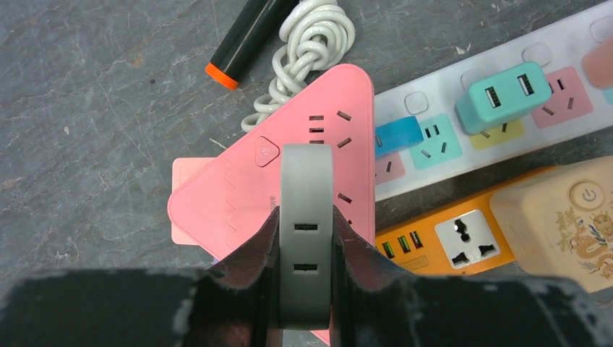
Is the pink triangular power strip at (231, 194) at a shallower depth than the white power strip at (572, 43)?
yes

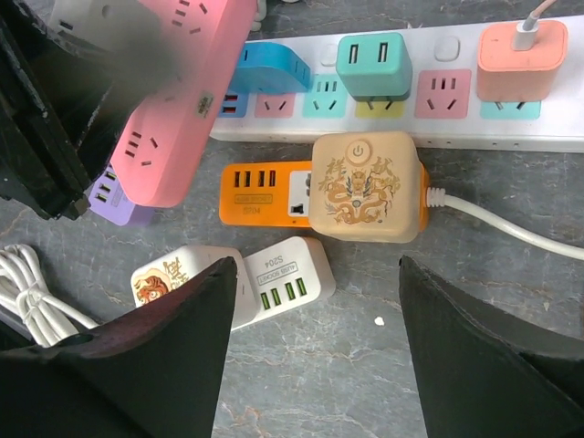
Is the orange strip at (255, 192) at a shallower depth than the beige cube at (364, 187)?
no

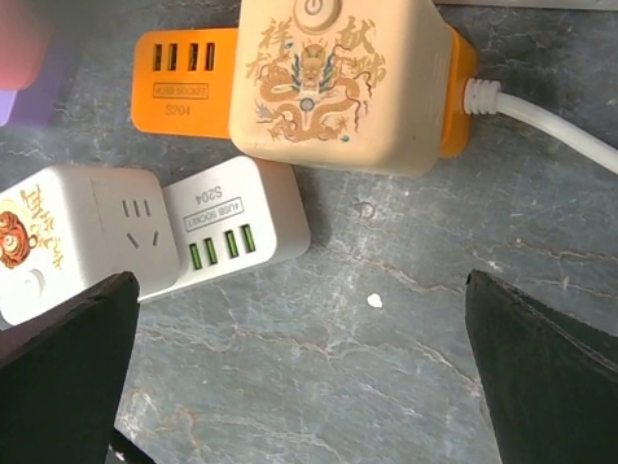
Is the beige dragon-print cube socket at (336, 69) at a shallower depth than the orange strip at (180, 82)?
yes

